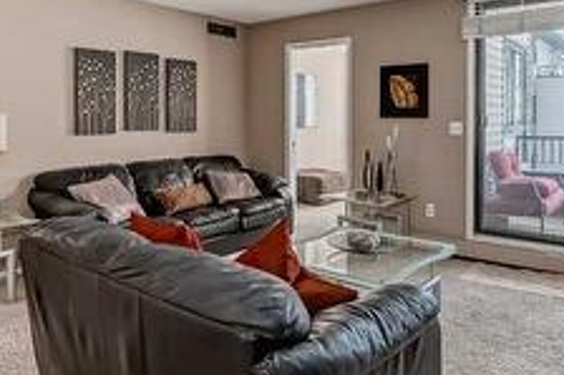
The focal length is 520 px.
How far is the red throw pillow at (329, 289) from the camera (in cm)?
174.5
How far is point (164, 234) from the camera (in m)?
2.01
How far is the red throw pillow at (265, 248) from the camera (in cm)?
192.7
